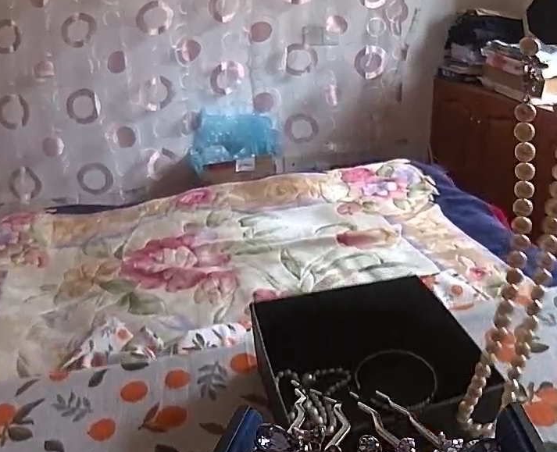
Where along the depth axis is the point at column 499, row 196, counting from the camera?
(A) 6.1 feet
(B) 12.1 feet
A
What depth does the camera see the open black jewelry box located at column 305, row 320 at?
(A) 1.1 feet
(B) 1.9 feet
A
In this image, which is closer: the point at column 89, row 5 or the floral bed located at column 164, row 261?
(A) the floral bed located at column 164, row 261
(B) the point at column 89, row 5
A
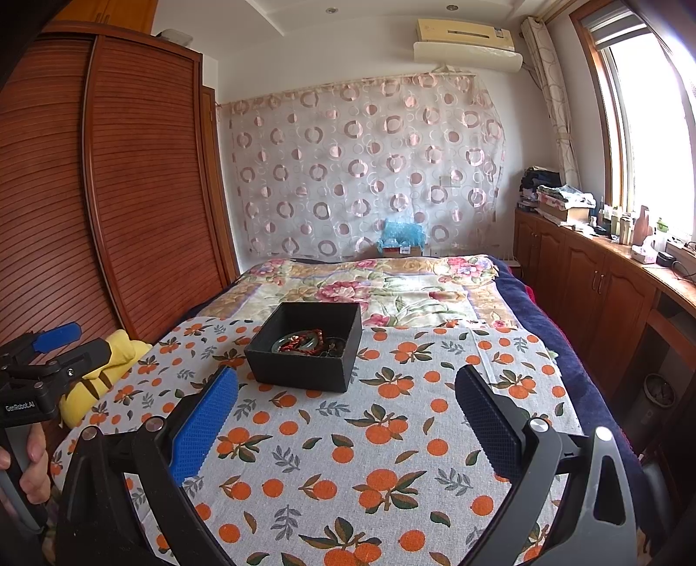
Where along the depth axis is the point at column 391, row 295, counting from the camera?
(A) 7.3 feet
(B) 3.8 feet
B
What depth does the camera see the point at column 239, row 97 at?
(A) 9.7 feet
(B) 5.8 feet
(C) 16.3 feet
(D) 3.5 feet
B
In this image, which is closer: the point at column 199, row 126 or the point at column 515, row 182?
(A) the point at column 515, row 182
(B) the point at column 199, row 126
B
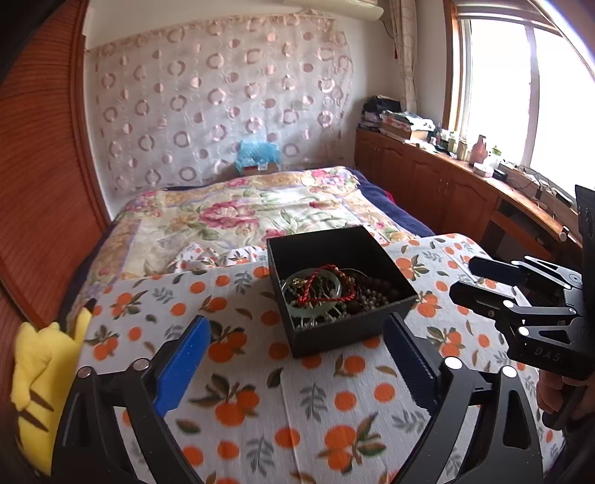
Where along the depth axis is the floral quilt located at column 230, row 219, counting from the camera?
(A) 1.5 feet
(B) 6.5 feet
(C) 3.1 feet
C
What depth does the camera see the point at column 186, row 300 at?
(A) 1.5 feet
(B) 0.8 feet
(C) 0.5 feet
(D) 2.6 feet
B
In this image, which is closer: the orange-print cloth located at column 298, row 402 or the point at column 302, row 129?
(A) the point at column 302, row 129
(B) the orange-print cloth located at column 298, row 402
B
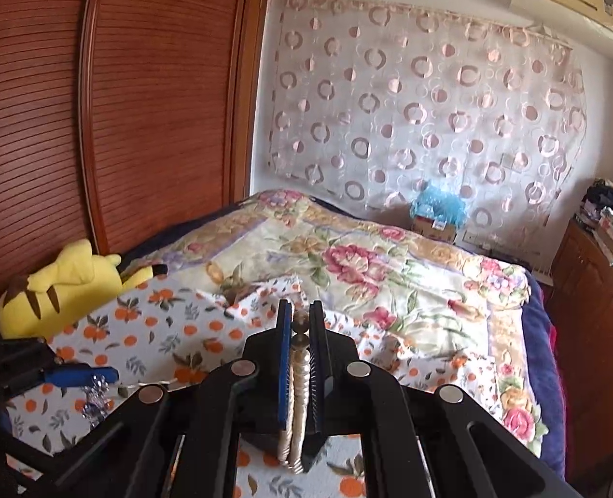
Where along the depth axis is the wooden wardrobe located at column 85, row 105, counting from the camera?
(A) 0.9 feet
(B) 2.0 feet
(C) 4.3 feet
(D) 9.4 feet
B
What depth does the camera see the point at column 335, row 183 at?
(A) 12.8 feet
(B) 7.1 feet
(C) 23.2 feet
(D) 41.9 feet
B
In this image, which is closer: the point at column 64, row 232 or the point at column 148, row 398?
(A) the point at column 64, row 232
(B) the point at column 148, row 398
B
